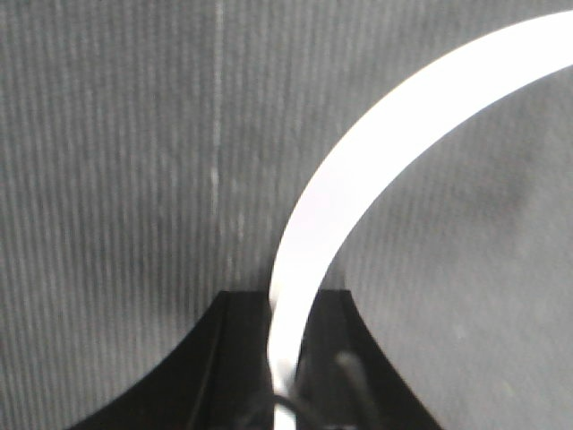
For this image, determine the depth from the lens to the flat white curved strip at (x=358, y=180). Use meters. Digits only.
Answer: 0.095
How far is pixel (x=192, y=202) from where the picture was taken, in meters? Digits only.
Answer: 0.111
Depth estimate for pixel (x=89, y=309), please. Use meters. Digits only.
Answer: 0.118
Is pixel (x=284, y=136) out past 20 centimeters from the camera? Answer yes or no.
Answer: No.
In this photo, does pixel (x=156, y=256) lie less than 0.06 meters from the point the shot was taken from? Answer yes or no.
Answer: No.
